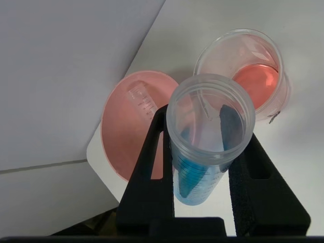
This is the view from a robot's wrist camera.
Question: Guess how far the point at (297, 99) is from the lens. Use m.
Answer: 0.250 m

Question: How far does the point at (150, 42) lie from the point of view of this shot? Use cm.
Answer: 37.2 cm

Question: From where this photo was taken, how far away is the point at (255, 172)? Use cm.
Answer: 8.4 cm

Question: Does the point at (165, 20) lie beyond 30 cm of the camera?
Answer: Yes

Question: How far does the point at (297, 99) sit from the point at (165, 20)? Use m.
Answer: 0.236 m

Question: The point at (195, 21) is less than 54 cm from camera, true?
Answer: Yes

